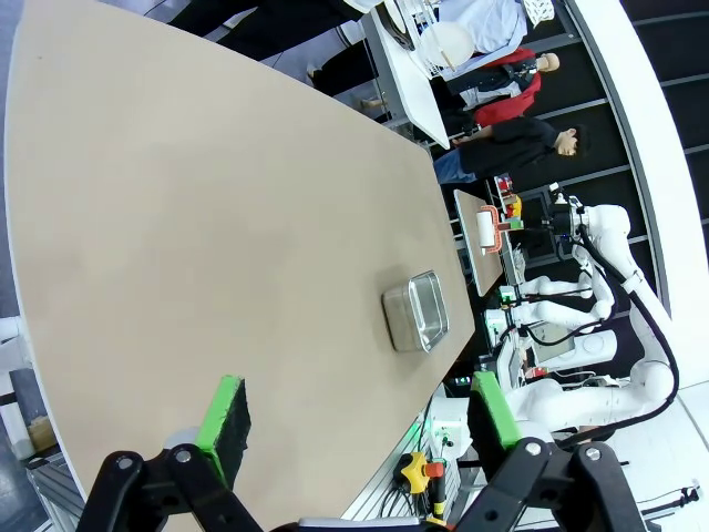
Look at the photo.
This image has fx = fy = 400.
Which is further off, the surface at (145, 134) or the surface at (603, 55)?
(a) the surface at (603, 55) (b) the surface at (145, 134)
(a) the surface at (603, 55)

What is the true 3D distance from the table at (201, 222) to the surface at (670, 294)?
(a) 5.0 metres (b) 1.6 metres (c) 2.8 metres (d) 0.9 metres
(a) 5.0 metres

Guess how far the table at (201, 222) is from the lens.
(a) 0.6 metres (b) 0.9 metres (c) 0.4 metres (d) 1.4 metres
(c) 0.4 metres

Which is nearest the camera out of the surface at (324, 468) and the surface at (670, 294)?
(a) the surface at (670, 294) (b) the surface at (324, 468)
(b) the surface at (324, 468)

Could you estimate how far the surface at (614, 67) is from the camera?
(a) 3.6 metres (b) 7.5 metres
(a) 3.6 metres

